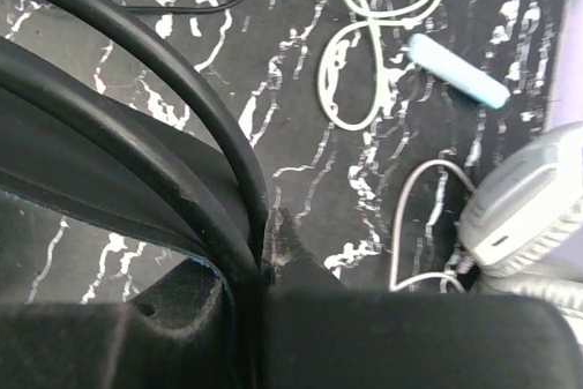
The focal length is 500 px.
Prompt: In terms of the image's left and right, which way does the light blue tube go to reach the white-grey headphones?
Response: right

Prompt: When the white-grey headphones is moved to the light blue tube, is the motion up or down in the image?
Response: up

